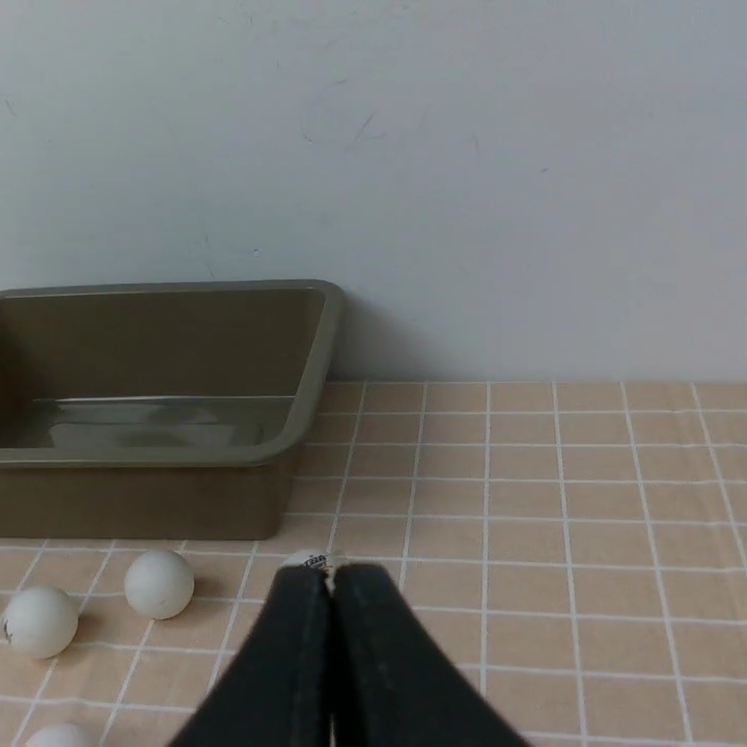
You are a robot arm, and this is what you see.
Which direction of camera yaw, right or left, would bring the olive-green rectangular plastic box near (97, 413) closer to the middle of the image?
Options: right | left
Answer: left
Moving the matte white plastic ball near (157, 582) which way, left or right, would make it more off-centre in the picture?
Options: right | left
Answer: left
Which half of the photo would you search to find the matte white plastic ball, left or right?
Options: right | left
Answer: left
